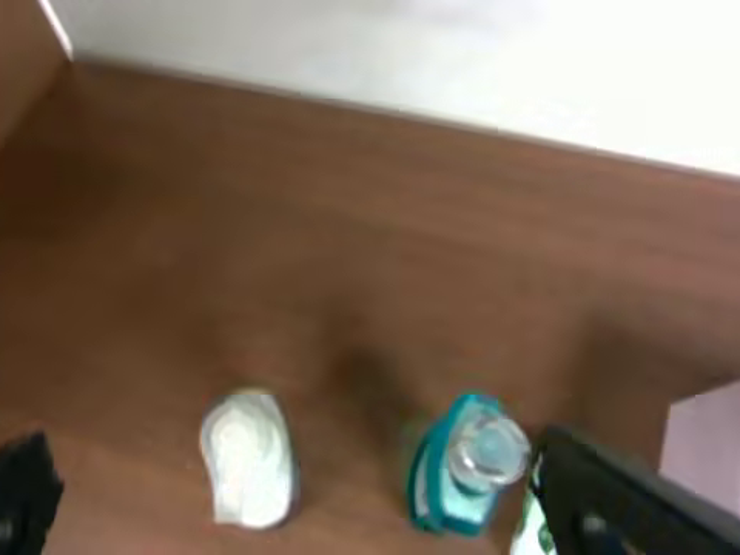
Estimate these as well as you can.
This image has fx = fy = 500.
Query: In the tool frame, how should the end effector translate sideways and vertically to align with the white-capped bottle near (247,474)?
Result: left: 29mm / down: 135mm
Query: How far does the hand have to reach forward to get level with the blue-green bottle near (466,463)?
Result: about 99mm
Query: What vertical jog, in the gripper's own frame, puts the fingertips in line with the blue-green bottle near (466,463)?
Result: down: 106mm
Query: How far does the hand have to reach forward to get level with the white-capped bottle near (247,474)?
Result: about 120mm
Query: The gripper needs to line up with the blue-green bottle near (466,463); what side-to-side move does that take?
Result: right: 76mm
